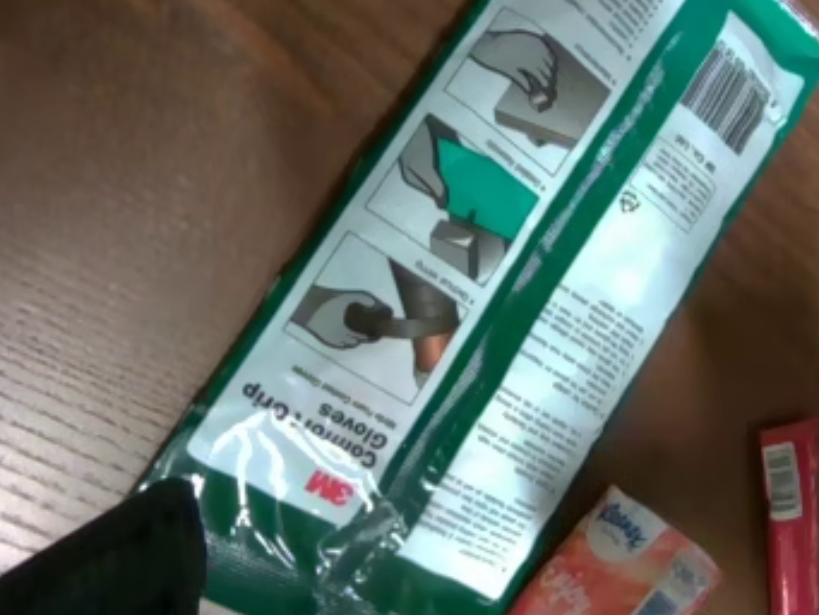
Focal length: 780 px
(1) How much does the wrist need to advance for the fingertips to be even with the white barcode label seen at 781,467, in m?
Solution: 0.193
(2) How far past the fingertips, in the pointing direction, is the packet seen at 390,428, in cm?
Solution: 14.2
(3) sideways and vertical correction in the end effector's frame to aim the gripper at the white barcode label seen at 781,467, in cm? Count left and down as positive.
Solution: -11.3, 16.1
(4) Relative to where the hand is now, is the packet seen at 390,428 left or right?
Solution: left
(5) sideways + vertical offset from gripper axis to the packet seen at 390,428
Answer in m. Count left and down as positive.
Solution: 0.045, 0.098
